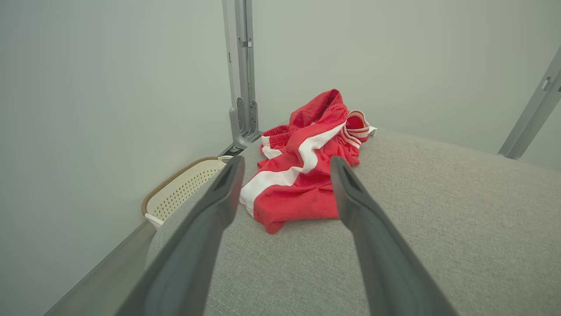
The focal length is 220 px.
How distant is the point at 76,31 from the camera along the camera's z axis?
1.178ft

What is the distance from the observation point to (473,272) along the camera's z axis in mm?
215

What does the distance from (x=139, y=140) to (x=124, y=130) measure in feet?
0.145

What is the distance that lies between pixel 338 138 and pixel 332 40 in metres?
0.515

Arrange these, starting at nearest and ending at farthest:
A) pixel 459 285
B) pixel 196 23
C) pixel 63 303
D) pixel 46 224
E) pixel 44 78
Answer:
pixel 459 285 → pixel 44 78 → pixel 46 224 → pixel 63 303 → pixel 196 23

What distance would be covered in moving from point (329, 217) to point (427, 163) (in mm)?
230

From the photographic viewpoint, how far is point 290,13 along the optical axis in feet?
2.376

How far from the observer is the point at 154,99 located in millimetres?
536

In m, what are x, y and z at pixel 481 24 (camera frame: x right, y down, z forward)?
(0.531, -0.334, 0.531)

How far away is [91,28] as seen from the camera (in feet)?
1.244

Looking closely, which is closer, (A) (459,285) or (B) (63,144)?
(A) (459,285)

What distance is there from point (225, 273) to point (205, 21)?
68.2cm

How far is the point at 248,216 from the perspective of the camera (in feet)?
0.924

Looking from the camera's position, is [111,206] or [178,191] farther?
[178,191]

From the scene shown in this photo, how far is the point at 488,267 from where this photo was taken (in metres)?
0.218

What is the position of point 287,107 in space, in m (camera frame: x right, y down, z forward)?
(0.034, -0.183, 0.904)

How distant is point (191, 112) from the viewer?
665 mm

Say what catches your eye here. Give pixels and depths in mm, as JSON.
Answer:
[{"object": "garment", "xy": [303, 175], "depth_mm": 286}]
